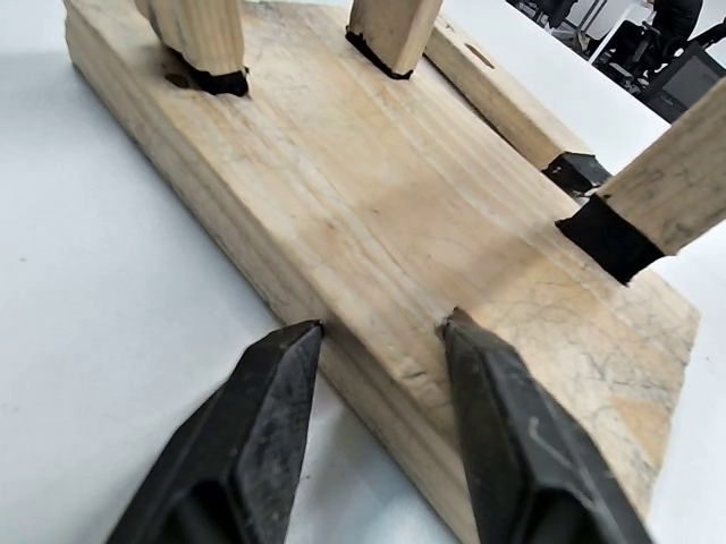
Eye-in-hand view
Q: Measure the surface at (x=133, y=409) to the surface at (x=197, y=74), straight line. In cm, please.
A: 11.2 centimeters
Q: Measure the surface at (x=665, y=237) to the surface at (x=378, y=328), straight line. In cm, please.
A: 14.0 centimeters
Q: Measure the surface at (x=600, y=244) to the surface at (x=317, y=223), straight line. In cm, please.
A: 13.1 centimeters
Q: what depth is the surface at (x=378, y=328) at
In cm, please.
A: 9.2 centimeters
